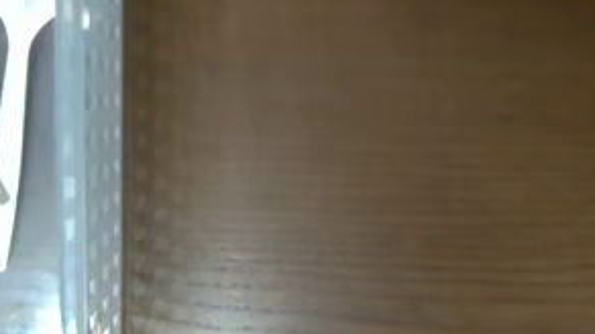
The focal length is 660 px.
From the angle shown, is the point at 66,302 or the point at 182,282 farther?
the point at 182,282

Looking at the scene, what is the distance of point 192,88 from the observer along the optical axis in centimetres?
29.6

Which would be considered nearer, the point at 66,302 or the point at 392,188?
the point at 66,302

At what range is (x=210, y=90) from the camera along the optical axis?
0.296 meters

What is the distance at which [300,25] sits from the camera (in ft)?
0.960

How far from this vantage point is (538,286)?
0.303m

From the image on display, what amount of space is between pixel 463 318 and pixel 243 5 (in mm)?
174

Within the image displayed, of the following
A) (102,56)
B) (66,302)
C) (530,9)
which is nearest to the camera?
(66,302)

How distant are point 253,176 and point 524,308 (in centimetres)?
14.2

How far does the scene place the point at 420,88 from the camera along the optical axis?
11.61 inches

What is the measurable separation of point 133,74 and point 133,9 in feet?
0.090

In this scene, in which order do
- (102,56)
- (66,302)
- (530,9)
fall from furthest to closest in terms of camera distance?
(530,9)
(102,56)
(66,302)

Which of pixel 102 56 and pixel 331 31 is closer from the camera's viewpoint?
pixel 102 56

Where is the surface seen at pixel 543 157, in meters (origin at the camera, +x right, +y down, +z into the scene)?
(0.113, -0.004, 0.297)

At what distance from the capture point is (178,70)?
295 millimetres

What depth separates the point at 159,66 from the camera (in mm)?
295

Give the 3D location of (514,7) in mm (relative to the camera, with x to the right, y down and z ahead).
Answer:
(96, -70, 291)

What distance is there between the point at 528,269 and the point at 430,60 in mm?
108

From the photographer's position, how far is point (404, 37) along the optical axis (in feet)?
0.960

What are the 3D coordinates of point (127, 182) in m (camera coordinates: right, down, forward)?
(-0.075, 0.007, 0.300)

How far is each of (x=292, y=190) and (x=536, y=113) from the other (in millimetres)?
116

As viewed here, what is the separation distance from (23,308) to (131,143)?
0.090 m

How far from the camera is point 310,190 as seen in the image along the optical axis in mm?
300
